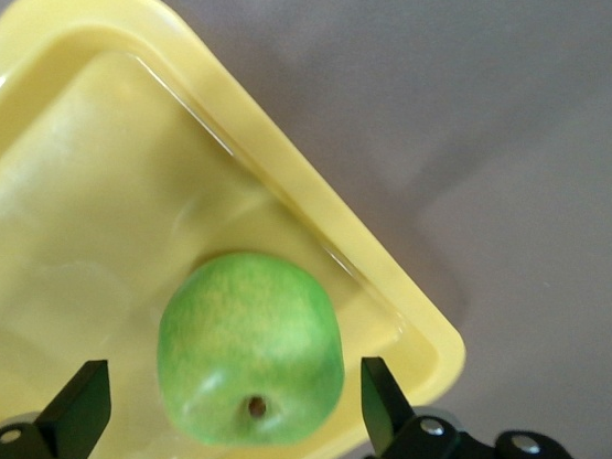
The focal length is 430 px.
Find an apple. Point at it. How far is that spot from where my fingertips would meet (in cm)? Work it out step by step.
Where the fingertips would meet: at (235, 366), depth: about 16.4 cm
Apple: at (253, 370), depth: about 15.5 cm
Forward = object depth - fingertip depth = 15.5 - 16.4 = -0.9 cm
Right of the fingertips: about 0.7 cm
Down from the fingertips: about -0.2 cm
Total distance = sqrt(forward^2 + right^2 + down^2) = sqrt((-0.9)^2 + 0.7^2 + (-0.2)^2) = 1.2 cm
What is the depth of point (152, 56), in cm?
13.9
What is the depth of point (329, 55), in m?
0.173
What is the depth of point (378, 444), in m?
0.126
